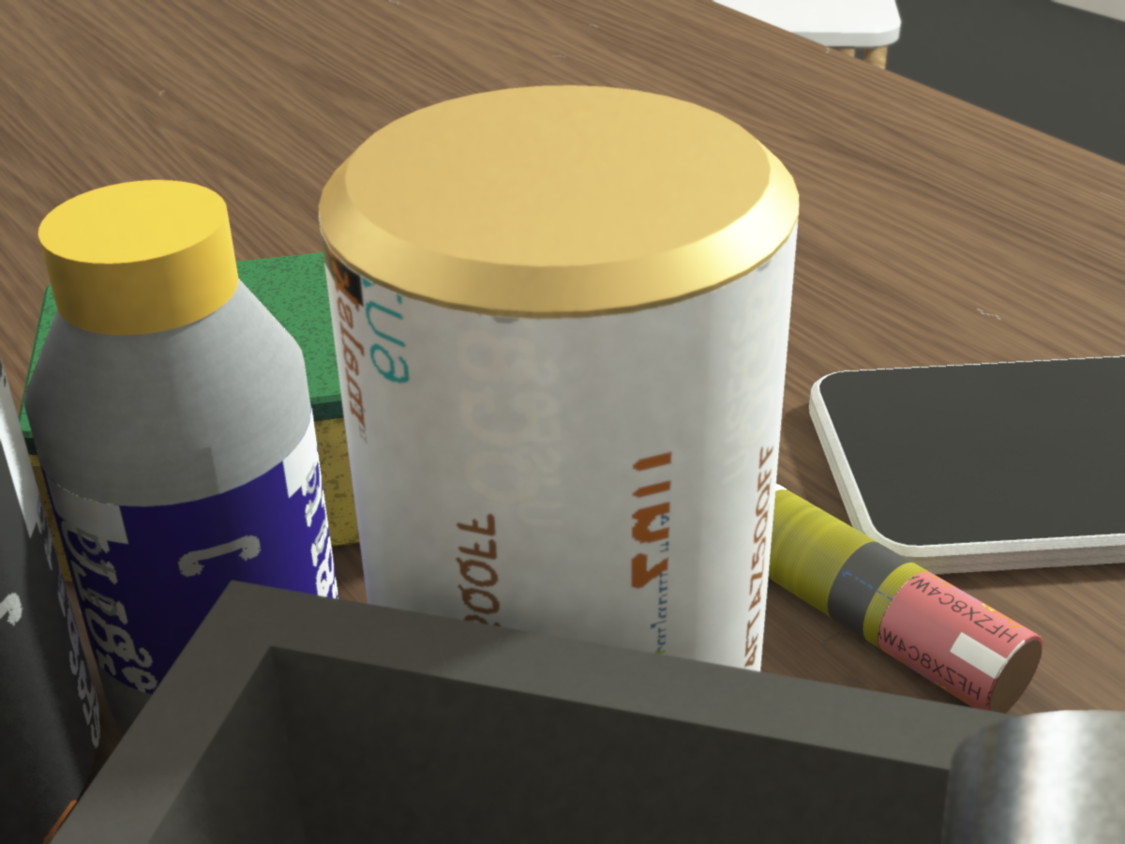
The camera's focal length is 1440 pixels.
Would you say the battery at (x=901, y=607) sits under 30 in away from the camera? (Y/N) Y
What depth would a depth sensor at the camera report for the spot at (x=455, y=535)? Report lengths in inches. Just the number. 7.7
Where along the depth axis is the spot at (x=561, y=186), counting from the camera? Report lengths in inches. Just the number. 7.5
